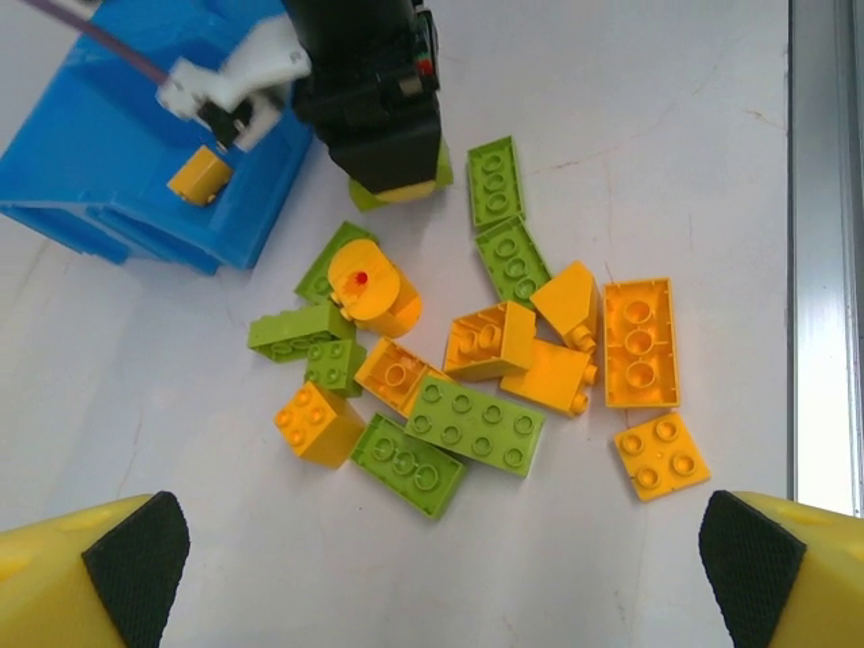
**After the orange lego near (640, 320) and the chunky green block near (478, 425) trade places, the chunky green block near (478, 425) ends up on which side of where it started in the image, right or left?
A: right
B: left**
A

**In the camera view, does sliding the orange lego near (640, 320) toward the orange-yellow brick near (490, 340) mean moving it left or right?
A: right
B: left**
B

